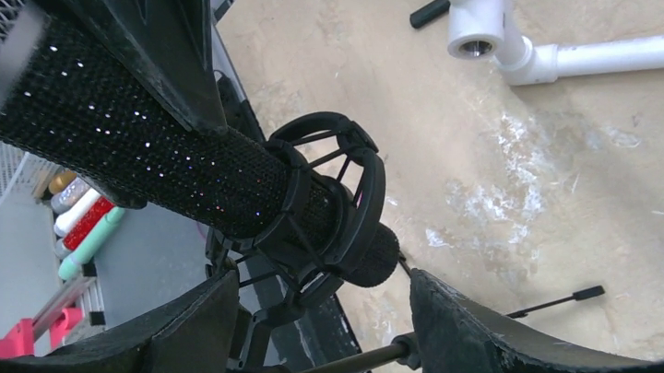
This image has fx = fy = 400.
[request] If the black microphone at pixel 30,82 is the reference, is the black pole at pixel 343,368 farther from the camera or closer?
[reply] farther
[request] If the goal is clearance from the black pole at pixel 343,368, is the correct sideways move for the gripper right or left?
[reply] left
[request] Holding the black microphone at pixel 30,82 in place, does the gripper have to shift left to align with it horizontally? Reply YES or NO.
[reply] YES
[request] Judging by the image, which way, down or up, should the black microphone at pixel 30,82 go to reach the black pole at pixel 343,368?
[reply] down
